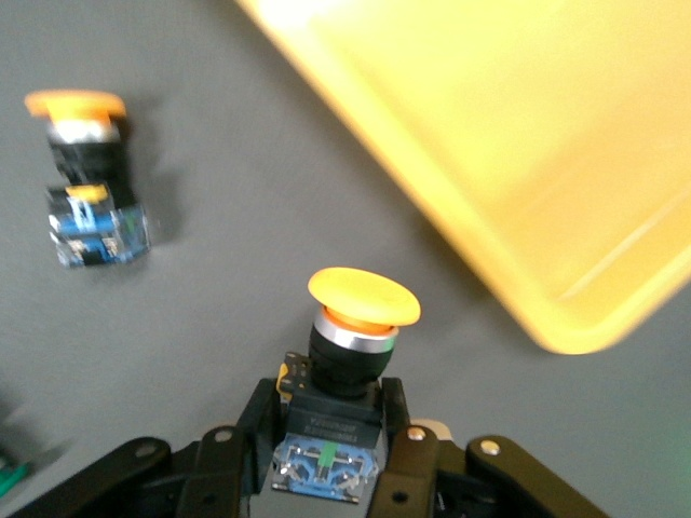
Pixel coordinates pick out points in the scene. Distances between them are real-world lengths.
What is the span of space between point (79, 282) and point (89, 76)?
10.8cm

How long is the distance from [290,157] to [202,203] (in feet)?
0.178

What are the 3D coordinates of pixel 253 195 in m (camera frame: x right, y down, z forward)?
(-0.052, -0.035, 0.228)

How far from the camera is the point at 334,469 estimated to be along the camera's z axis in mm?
144

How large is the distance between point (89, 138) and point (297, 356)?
5.42 inches

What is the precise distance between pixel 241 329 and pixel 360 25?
17.8 cm

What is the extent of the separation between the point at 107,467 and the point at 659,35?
0.319m

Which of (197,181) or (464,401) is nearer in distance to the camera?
(197,181)

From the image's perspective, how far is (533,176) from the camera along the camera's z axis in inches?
9.50

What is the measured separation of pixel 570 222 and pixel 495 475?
19.7cm

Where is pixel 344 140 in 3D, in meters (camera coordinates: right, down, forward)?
(-0.002, -0.065, 0.227)

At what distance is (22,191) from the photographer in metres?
0.214

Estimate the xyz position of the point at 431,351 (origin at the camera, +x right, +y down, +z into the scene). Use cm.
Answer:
(5.2, 5.7, 26.2)

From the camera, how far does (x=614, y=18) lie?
0.226 meters

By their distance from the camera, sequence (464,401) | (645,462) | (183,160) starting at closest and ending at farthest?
(183,160), (464,401), (645,462)

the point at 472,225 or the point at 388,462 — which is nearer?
the point at 388,462

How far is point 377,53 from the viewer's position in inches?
8.50

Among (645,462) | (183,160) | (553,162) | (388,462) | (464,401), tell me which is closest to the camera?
(388,462)

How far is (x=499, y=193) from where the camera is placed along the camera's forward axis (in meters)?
0.241

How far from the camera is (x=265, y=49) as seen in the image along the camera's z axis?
0.694ft

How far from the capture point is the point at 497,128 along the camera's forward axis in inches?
9.16

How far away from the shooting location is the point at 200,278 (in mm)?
235

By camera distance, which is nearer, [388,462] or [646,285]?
[388,462]
